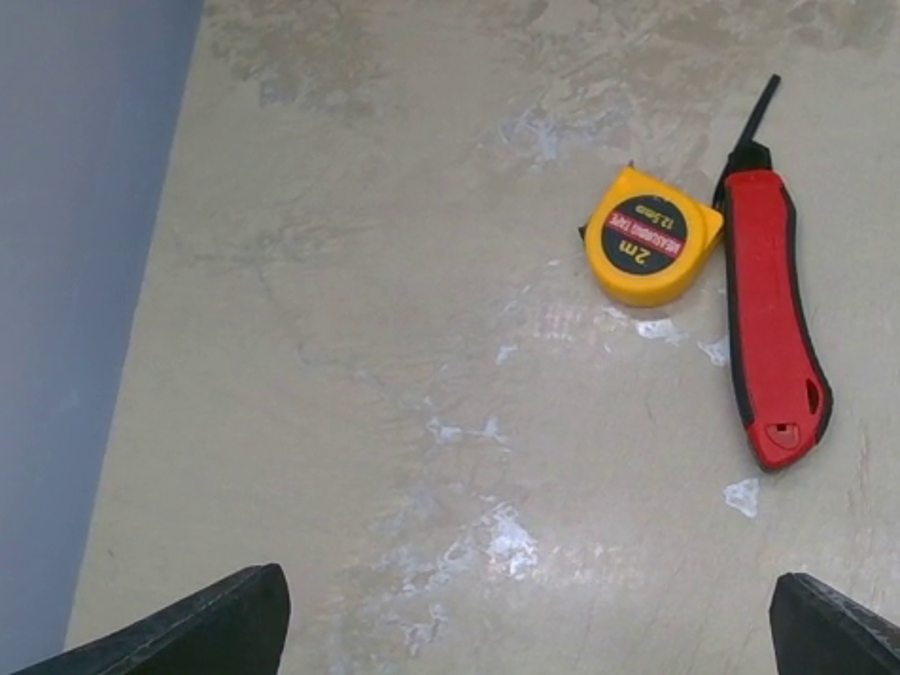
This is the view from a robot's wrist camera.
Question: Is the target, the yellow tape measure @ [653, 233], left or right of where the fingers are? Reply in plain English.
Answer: The yellow tape measure @ [653, 233] lies to the gripper's right.

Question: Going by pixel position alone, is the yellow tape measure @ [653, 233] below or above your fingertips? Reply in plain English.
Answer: The yellow tape measure @ [653, 233] appears above the fingertips in the image.

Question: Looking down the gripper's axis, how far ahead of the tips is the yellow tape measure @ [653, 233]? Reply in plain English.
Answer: In the pointing direction, the distance still to close between the jaws and the yellow tape measure @ [653, 233] is 24.8 centimetres.

